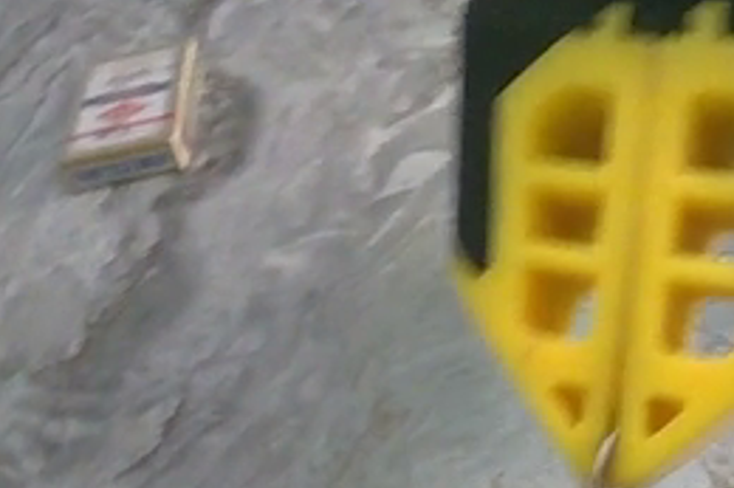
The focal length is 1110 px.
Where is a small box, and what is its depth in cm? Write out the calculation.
Location: (131, 131)
Endpoints: (76, 126), (192, 105)
Size in the image = √((192 - 76)² + (126 - 105)²) = 118 px
Real size ≈ 5.8 cm
Depth = focal length · real size / size in the image = 1110 · 5.8 / 118 = 54.6 cm
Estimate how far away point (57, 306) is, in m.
0.47
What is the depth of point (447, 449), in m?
0.37
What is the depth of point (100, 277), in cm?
48.0
